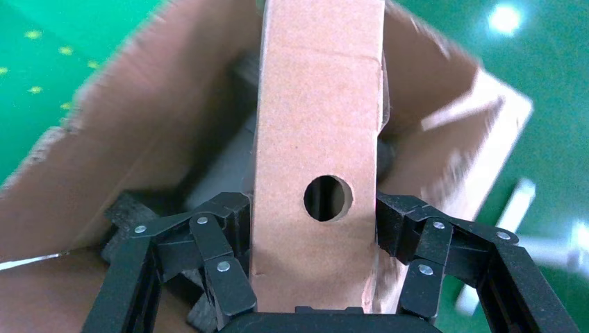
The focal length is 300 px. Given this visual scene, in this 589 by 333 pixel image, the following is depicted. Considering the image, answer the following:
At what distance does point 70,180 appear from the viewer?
33.1 centimetres

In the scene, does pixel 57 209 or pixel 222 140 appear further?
pixel 222 140

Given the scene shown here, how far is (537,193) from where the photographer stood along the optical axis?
1.615 feet

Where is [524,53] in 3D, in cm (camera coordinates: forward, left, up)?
(50.0, -37.9, 19.4)

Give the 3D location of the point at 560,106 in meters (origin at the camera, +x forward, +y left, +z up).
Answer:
(0.499, -0.439, 0.106)

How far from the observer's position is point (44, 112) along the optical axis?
45.9cm

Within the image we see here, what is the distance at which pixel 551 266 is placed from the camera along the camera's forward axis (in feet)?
1.604

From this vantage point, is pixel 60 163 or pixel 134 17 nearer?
pixel 60 163

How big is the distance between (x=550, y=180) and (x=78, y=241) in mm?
730

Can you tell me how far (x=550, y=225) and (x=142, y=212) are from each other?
638mm

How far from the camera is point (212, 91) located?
0.441 meters

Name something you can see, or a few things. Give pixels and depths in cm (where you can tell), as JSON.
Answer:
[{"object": "box", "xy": [315, 125]}, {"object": "carton wall", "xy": [139, 139], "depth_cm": 38.4}]

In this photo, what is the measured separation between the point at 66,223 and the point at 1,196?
0.374 ft

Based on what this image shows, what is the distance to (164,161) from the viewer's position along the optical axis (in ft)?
1.500

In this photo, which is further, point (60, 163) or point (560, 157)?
point (560, 157)

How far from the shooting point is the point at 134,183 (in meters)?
0.437

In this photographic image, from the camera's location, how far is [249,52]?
0.427 metres

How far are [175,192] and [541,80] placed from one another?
0.631m
